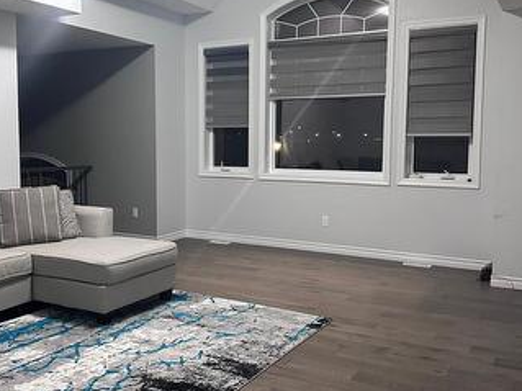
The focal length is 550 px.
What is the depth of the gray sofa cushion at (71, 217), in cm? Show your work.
Endpoints: (66, 189), (72, 238)
True size ≈ 37.6 cm
Size in the image = √((72 − 66)² + (238 − 189)²) = 49 px
Depth = focal length × true size / size in the image = 550 × 37.6 / 49 = 422.0 cm
